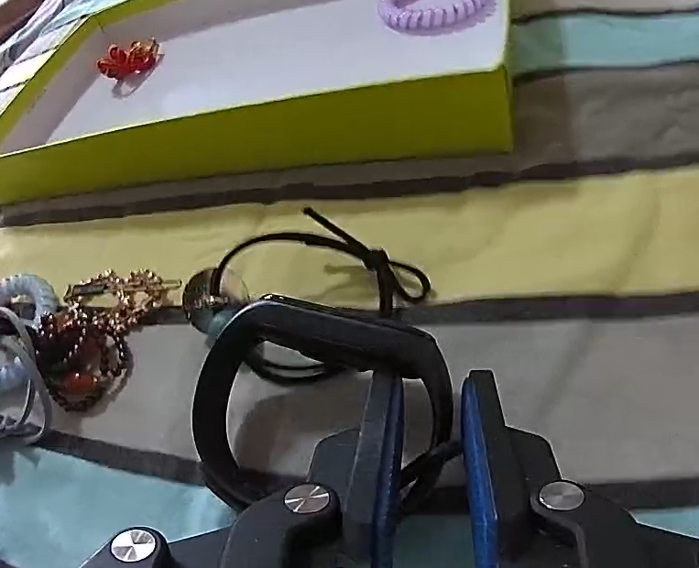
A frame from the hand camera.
Question: How far from the camera would you say the spot at pixel (562,22) is?
[a] 49.9 centimetres
[b] 32.7 centimetres
[c] 21.4 centimetres
[d] 76.2 centimetres
Answer: c

Question: Please report the distance between the lens and the spot at pixel (642,503).
[a] 10.6 centimetres
[b] 5.7 centimetres
Answer: a

Question: How far away from the viewer does the bead seen at (214,292) sit?
[a] 18.2 centimetres
[b] 12.2 centimetres
[c] 8.2 centimetres
Answer: a

Question: Looking at this photo, what's the depth of the lime-green tray seen at (267,147)?
[a] 19.9 centimetres
[b] 10.7 centimetres
Answer: a

Question: Could you work out the distance between the lime-green tray seen at (267,147) and the spot at pixel (562,22)?
[a] 3.6 centimetres
[b] 7.0 centimetres
[c] 1.8 centimetres
[d] 13.8 centimetres
Answer: d

Question: If you measured straight from the bead seen at (214,292) to the spot at pixel (457,449) with a ruler, what would you get?
[a] 4.9 centimetres
[b] 19.6 centimetres
[c] 9.8 centimetres
[d] 2.4 centimetres
Answer: c

Question: quick q: the spot at pixel (194,524) farther from cam than the spot at pixel (153,210)?
[a] Yes
[b] No
Answer: b

